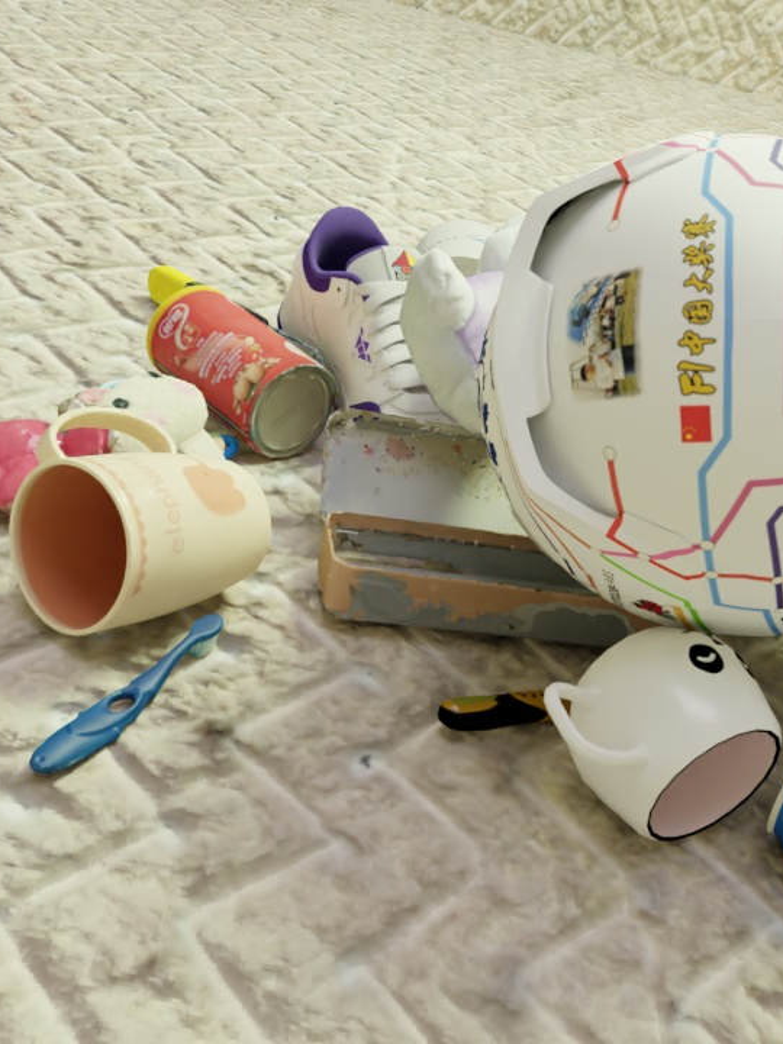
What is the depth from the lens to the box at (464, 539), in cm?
75.0
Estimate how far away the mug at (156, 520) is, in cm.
64.7
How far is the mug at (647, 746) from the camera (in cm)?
59.0
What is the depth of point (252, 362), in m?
0.811
